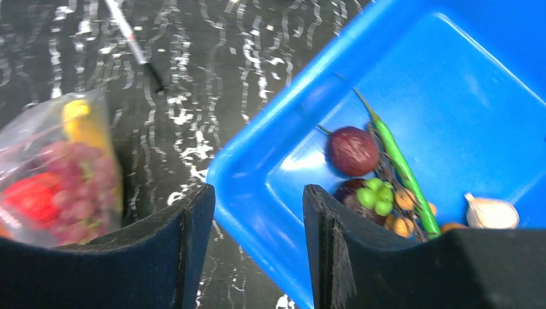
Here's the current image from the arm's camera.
Left or right of the gripper: the dark red-brown fruit at (351,149)? Use a full sentence. Relative to my fingers, the dark red-brown fruit at (351,149) is on my right.
I need the distance between the fingertips and the blue bin at (440,58). In m, please. Use a full sentence. The blue bin at (440,58) sits 0.336 m from the gripper's fingertips.
